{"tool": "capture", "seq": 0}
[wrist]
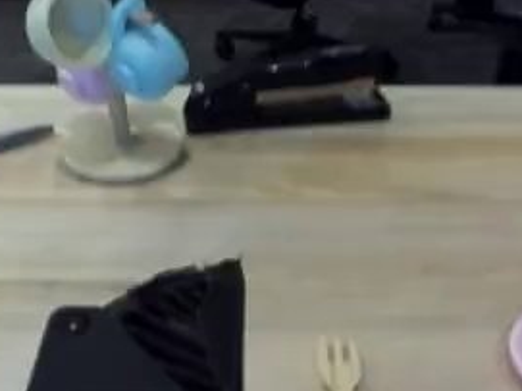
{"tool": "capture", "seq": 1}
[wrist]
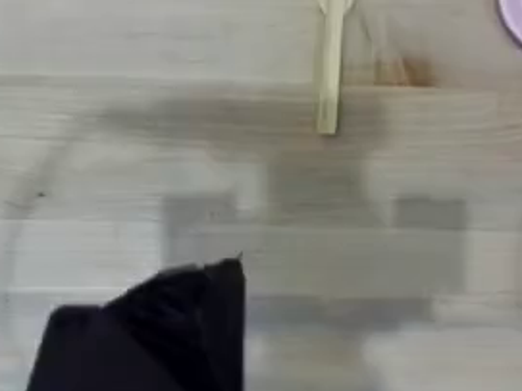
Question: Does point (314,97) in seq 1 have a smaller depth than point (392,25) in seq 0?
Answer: Yep.

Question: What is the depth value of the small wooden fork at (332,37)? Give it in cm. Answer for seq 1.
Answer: 45.0 cm.

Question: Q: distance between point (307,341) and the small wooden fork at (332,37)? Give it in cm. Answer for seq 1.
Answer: 19.7 cm.

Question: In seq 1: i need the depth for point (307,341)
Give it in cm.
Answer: 45.9 cm.

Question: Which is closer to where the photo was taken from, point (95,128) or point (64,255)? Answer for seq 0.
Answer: Point (64,255).

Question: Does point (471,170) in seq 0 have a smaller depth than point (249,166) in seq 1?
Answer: Nope.

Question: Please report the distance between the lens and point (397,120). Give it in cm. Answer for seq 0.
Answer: 63.9 cm.

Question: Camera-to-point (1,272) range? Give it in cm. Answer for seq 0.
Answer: 47.0 cm.

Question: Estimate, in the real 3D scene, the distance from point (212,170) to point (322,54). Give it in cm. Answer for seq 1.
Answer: 10.1 cm.

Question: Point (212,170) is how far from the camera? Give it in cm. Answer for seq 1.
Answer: 45.1 cm.

